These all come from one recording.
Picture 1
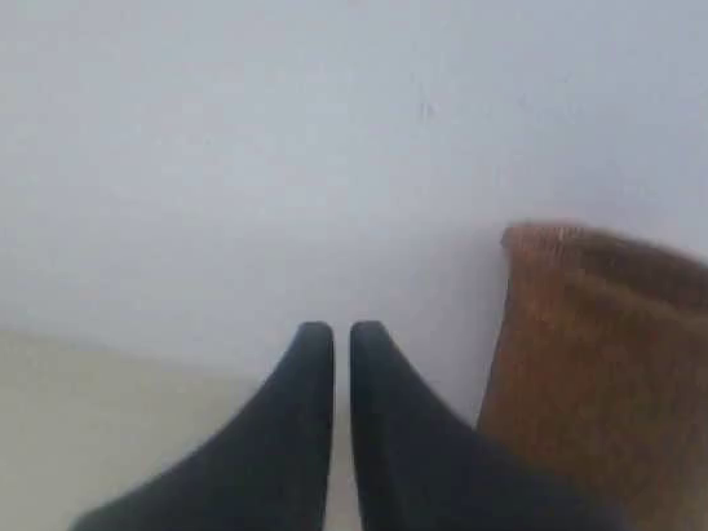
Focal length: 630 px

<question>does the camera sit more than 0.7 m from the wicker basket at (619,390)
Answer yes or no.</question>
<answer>No.</answer>
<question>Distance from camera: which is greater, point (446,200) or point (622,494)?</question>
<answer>Point (446,200).</answer>
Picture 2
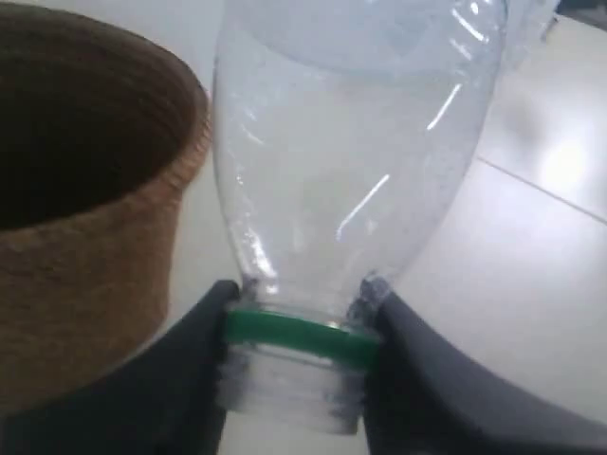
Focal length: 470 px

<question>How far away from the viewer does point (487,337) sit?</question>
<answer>0.502 m.</answer>
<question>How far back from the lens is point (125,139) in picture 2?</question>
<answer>0.447 m.</answer>
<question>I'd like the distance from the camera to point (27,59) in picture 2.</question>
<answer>0.409 m.</answer>
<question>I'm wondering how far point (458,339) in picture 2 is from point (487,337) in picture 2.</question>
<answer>0.034 m.</answer>
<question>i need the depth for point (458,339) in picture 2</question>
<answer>0.493 m.</answer>
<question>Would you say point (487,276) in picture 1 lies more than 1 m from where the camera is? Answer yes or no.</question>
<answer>No.</answer>
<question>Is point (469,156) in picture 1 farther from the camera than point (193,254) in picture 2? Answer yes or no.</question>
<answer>Yes.</answer>
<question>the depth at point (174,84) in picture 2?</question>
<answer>0.370 m.</answer>
